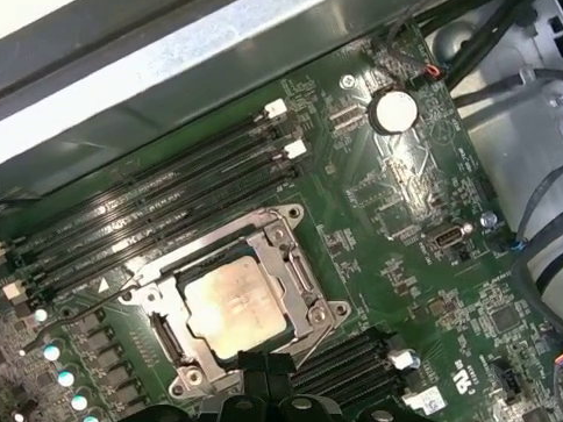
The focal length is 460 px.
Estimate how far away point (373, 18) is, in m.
0.201
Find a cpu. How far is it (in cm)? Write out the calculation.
Position in the image: (234, 307)
Edges: (189, 327), (272, 291)
Size in the image = √((272 - 189)² + (327 - 291)²) = 90 px
True size ≈ 4.6 cm
Depth = focal length × true size / size in the image = 460 × 4.6 / 90 = 23.5 cm
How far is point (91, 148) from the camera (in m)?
0.188
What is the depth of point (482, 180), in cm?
23.2
